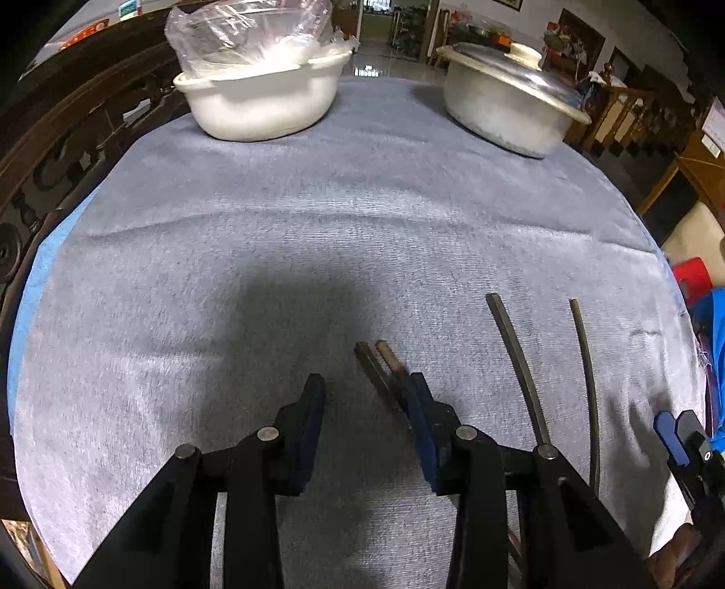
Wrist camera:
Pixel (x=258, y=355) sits 13.1cm from the camera.
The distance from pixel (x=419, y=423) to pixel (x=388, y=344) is 5.8cm.
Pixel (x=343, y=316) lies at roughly 14.4cm from the camera.
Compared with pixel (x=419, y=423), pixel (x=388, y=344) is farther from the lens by 5.4cm.
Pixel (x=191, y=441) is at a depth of 10.6cm.
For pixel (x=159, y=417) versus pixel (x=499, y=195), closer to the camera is pixel (x=159, y=417).
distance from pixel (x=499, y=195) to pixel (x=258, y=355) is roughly 23.1cm
